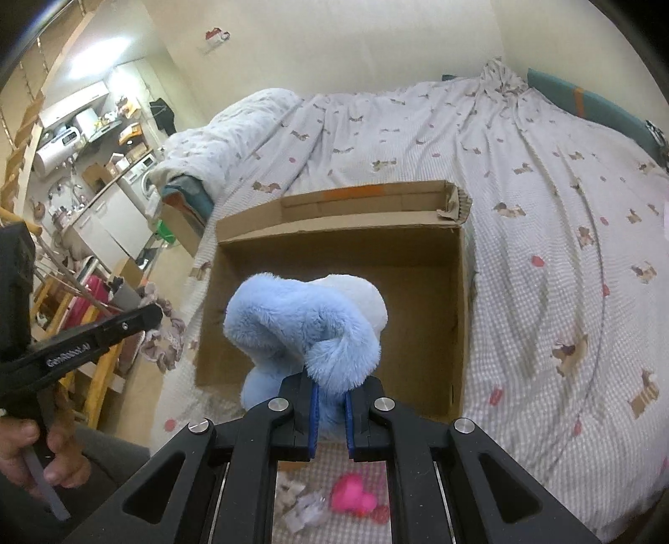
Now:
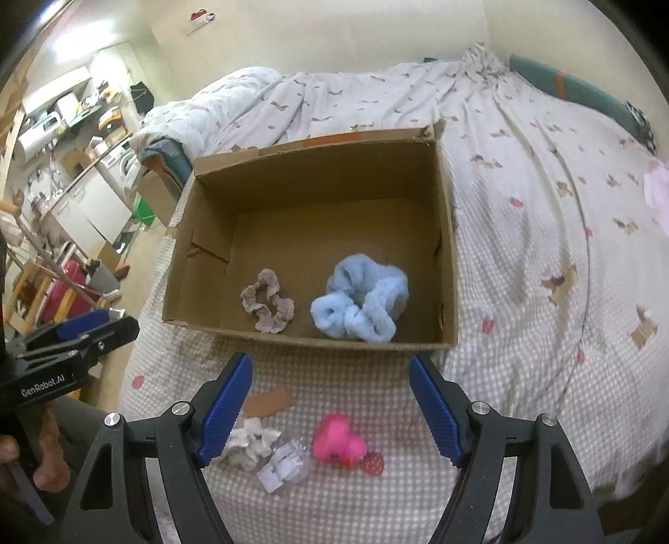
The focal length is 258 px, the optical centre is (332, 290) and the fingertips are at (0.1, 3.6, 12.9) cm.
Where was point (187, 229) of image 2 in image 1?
[213, 295]
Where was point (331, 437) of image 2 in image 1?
[347, 493]
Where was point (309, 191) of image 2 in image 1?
[332, 259]
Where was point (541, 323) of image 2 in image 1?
[546, 395]
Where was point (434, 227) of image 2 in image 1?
[451, 312]
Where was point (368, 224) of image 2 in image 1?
[389, 293]
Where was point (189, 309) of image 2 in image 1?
[218, 375]
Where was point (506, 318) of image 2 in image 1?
[513, 390]
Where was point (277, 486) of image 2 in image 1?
[299, 527]
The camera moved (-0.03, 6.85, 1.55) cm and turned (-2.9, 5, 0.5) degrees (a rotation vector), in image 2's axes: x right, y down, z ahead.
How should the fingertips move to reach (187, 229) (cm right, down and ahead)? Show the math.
Same point in image 1: (213, 295)
Lens distortion: too large to triangulate
Estimated depth ≈ 26.4 cm
Right of the camera ≈ -17.2 cm
Down from the camera ≈ -7.2 cm
Offset = (right, down, depth) − fingertips = (-17.2, -7.2, 26.4) − (0.1, 3.6, 12.9) = (-17.3, -10.8, 13.5) cm
Between the fingers? no
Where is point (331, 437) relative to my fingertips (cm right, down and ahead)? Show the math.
Same point in image 1: (347, 493)
Lens distortion: too large to triangulate
Estimated depth ≈ 18.1 cm
Right of the camera ≈ -0.1 cm
Down from the camera ≈ 11.7 cm
Offset = (right, down, depth) − fingertips = (-0.1, 11.7, 18.1) − (0.1, 3.6, 12.9) = (-0.2, 8.1, 5.2) cm
Between the fingers? no
